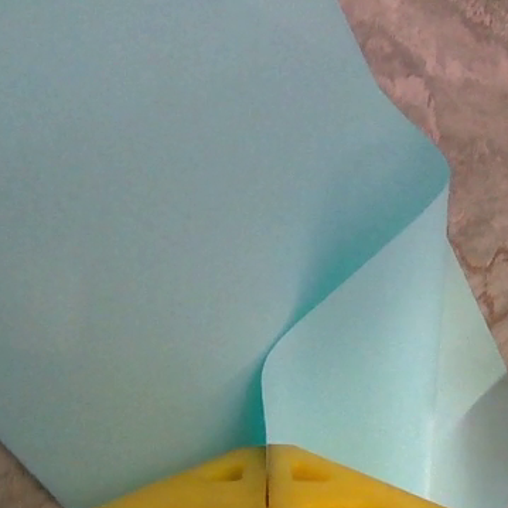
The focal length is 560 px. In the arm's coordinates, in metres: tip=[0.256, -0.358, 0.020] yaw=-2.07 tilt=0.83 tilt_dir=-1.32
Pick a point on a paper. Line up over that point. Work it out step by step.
Paper: at (96, 156)
Spot straight below the gripper: (247, 472)
Gap right in the image: about -0.029 m
Gap up in the image: about 0.050 m
Image right, in the arm's axes = (cos(yaw), sin(yaw)) = (cos(-2.07), sin(-2.07)) = (-0.479, -0.878)
Image up, in the arm's axes = (-sin(yaw), cos(yaw)) = (0.878, -0.479)
Move = gap right * image right + gap up * image up = -0.029 * (-0.479, -0.878) + 0.050 * (0.878, -0.479) = (0.058, 0.002) m
Goal = tip + move = (0.256, -0.358) + (0.058, 0.002) = (0.314, -0.356) m
Distance to move = sqrt(0.058^2 + 0.002^2) = 0.058 m
Lined up before the move (within 0.02 m)? 0.058 >= 0.02, so no
